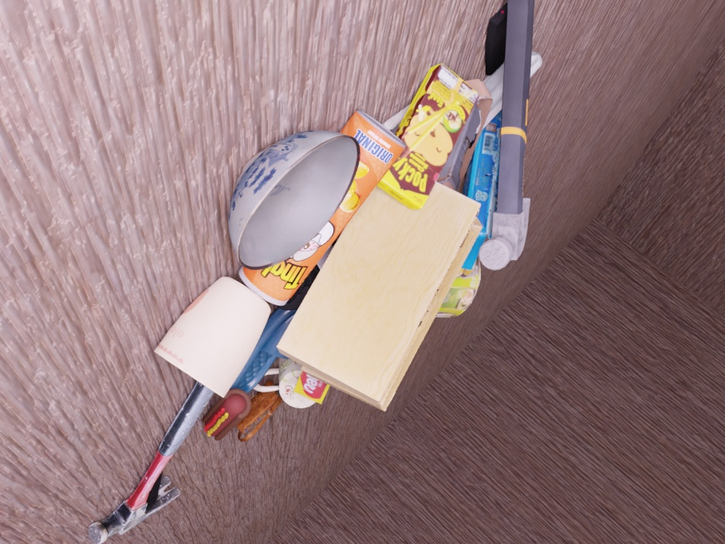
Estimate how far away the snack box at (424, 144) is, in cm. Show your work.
Edges: (459, 76), (392, 197)
True span parallel to the image plane ~ 15.0 cm
Apparent span = sqrt((459 - 392)**2 + (197 - 76)**2) = 138 px
Focal length ~ 730 px
Depth = focal length * true span / apparent span = 730 * 15.0 / 138 = 79.3 cm
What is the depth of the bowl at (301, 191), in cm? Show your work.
Edges: (236, 255), (353, 138)
True span parallel to the image plane ~ 14.9 cm
Apparent span = sqrt((353 - 236)**2 + (255 - 138)**2) = 165 px
Depth = focal length * true span / apparent span = 730 * 14.9 / 165 = 65.9 cm
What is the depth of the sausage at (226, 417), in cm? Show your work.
Edges: (206, 435), (248, 393)
True span parallel to the image plane ~ 8.0 cm
Apparent span = sqrt((248 - 206)**2 + (435 - 393)**2) = 59 px
Depth = focal length * true span / apparent span = 730 * 8.0 / 59 = 99.0 cm
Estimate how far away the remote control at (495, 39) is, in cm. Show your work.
Edges: (505, 3), (486, 75)
True span parallel to the image plane ~ 9.0 cm
Apparent span = sqrt((505 - 486)**2 + (75 - 3)**2) = 74 px
Depth = focal length * true span / apparent span = 730 * 9.0 / 74 = 88.8 cm
